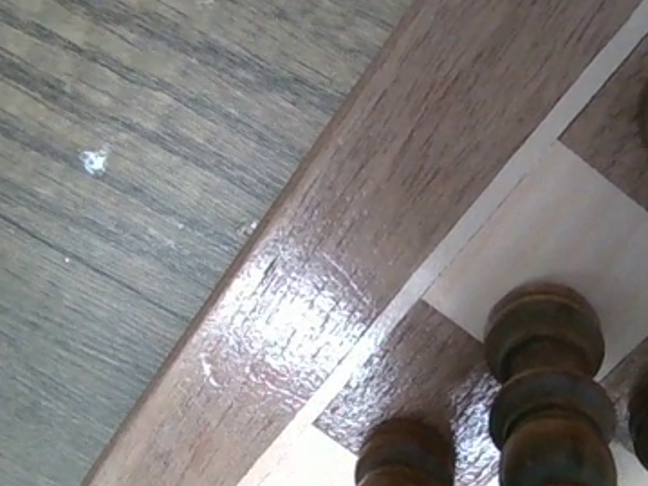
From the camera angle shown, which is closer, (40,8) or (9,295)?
(40,8)

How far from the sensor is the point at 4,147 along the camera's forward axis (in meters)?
0.143

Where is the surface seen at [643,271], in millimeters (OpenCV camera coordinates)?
(46, 4, 98)

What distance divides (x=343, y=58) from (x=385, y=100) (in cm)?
2.7

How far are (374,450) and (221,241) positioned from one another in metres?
0.053

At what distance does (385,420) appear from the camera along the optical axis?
0.379 feet

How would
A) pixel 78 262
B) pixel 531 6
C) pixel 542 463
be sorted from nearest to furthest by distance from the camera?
pixel 542 463
pixel 531 6
pixel 78 262

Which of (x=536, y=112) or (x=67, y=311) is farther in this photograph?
(x=67, y=311)

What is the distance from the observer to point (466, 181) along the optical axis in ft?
0.327

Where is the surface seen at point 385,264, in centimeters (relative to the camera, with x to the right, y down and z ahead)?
(0.9, 0.3, 10.7)

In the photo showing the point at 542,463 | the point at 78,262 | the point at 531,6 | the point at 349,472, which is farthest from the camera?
the point at 78,262

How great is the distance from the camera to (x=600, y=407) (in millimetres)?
78

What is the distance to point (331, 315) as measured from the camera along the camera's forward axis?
0.365 feet

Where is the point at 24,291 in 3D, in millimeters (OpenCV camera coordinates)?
(-63, 11, 153)

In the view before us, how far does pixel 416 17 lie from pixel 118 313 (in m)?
0.090

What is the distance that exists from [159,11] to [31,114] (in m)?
0.033

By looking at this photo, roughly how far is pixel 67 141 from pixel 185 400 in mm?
55

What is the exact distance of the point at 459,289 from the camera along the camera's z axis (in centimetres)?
10.5

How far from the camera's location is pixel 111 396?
0.158 m

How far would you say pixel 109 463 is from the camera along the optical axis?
5.18 inches

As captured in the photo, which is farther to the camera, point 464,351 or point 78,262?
point 78,262

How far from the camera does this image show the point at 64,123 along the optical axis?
0.453 ft
